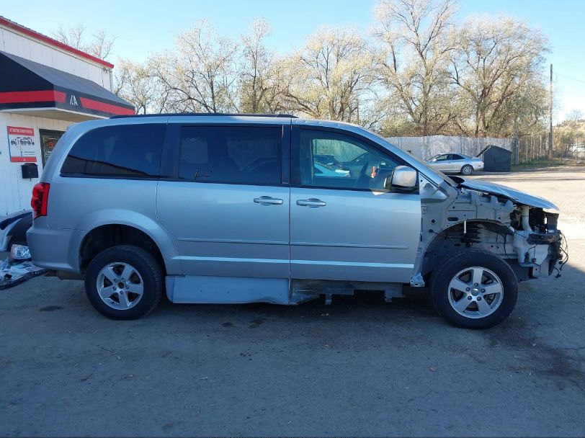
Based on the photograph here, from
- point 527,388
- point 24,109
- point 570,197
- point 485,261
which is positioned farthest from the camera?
point 570,197

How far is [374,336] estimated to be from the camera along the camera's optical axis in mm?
4345

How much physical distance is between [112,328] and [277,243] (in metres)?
1.88

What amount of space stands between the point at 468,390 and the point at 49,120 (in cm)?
1084

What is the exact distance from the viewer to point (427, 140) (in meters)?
35.2

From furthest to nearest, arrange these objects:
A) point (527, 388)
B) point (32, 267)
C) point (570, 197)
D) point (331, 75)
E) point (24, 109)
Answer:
point (331, 75) → point (570, 197) → point (24, 109) → point (32, 267) → point (527, 388)

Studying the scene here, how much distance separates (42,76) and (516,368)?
9631 millimetres

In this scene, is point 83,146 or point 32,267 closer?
point 83,146

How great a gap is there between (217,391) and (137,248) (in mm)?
1973

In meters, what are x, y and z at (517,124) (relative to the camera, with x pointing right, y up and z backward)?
(18.76, 7.89, -37.94)

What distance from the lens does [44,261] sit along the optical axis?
4.78m

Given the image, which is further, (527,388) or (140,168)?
(140,168)

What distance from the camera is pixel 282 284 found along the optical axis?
15.0 ft

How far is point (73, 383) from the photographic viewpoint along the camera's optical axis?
348 centimetres

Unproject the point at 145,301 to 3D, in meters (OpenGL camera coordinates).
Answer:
(-1.51, -0.85, -4.66)

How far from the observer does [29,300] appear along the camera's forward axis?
5.52m

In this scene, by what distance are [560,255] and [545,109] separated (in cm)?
3814

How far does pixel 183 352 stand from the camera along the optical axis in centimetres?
401

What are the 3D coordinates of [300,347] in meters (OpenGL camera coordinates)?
(0.07, -1.16, -4.10)

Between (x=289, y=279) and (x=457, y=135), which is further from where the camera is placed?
(x=457, y=135)

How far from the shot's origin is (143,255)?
4.63m

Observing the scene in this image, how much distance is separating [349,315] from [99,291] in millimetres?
2620

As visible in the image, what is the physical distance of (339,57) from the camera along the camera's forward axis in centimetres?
3438
